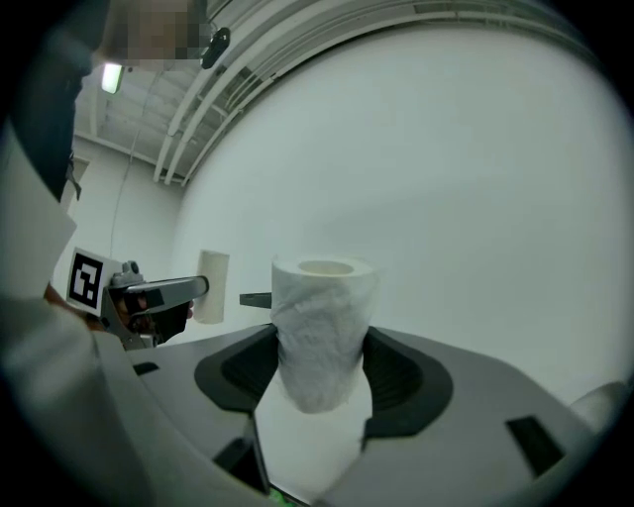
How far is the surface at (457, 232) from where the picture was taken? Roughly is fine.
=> about 17 cm
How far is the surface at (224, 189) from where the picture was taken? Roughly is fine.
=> about 68 cm
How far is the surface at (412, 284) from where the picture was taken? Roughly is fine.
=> about 20 cm
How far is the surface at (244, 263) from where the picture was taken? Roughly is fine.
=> about 44 cm
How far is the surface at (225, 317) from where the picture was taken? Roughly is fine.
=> about 46 cm
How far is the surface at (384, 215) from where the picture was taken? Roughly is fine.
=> about 24 cm
